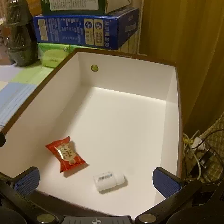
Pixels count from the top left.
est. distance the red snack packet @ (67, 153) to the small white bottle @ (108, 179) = 9 cm.
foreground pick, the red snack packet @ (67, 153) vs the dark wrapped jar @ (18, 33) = The red snack packet.
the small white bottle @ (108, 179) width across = 3 cm.
